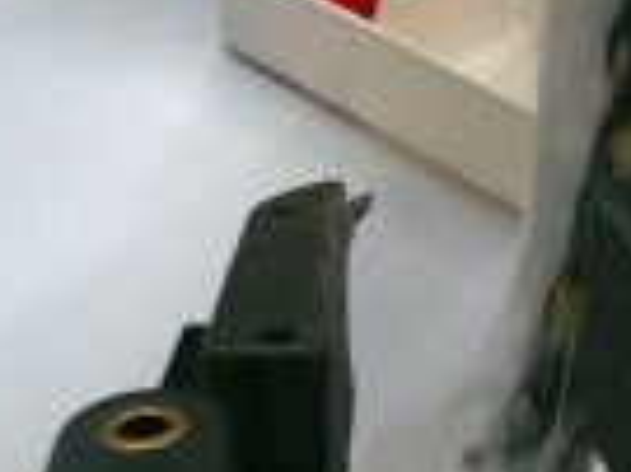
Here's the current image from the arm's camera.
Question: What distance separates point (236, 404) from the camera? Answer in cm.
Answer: roughly 8.2 centimeters

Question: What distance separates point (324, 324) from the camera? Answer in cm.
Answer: roughly 8.6 centimeters

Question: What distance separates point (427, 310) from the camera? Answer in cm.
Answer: roughly 35.2 centimeters

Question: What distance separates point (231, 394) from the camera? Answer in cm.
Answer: roughly 8.2 centimeters

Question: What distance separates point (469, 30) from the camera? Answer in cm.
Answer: roughly 46.6 centimeters

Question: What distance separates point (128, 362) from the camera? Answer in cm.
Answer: roughly 31.6 centimeters

